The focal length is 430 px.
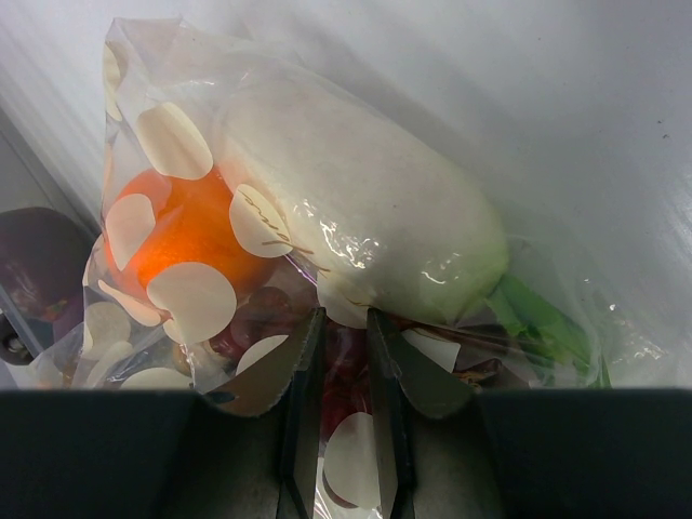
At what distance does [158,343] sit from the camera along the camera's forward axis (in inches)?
6.01

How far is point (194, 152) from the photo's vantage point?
0.493 feet

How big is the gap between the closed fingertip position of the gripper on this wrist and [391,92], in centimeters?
8.8

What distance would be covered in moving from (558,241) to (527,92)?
50 mm

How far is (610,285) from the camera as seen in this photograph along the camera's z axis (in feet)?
0.453

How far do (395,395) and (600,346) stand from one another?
0.314 ft

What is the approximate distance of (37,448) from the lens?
0.032 meters

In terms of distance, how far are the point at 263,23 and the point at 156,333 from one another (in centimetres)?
14.1

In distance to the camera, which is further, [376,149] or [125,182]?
[125,182]

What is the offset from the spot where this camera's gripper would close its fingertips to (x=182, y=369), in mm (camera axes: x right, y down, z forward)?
(-59, 18, 3)

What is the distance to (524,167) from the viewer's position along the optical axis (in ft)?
0.468

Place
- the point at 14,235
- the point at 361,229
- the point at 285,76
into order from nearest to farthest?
the point at 361,229, the point at 285,76, the point at 14,235

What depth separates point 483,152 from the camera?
149 millimetres

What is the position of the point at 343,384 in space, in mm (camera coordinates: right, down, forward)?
(-2, 39, 136)

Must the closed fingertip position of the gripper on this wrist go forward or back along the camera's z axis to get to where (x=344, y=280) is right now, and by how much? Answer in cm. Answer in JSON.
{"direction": "back", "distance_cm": 2.2}

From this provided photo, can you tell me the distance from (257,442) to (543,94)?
0.131 m

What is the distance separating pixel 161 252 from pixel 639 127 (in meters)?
0.155

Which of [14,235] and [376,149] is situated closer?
[376,149]

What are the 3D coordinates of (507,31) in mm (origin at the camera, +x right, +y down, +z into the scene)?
(50, -74, 133)

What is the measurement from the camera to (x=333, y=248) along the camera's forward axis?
0.408ft

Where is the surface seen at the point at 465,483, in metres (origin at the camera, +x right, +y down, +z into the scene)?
(0.014, 0.026, 0.049)

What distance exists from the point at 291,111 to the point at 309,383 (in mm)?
85

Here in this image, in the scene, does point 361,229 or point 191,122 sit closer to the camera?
point 361,229

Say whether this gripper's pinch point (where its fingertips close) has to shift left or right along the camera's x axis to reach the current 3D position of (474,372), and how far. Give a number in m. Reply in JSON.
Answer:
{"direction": "right", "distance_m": 0.039}

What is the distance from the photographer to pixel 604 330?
0.143 metres

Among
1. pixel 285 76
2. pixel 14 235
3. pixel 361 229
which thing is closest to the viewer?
pixel 361 229

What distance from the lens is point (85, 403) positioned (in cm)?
3.4
